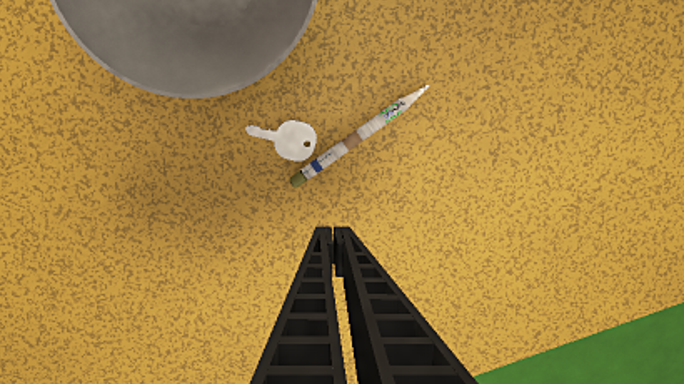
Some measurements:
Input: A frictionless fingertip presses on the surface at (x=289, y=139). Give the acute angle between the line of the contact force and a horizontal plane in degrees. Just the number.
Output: 90
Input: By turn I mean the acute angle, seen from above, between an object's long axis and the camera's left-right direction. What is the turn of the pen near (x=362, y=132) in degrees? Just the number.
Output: 35
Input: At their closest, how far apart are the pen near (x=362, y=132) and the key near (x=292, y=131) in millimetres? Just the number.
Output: 3
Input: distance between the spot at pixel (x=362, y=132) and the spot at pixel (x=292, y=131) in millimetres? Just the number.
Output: 42
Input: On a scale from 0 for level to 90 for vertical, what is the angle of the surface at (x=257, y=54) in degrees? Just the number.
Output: 59
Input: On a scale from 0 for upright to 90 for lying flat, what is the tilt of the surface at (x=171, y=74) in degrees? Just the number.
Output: 26
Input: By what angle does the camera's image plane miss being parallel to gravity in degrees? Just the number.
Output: 69
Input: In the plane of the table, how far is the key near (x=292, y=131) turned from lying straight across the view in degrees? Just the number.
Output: 16
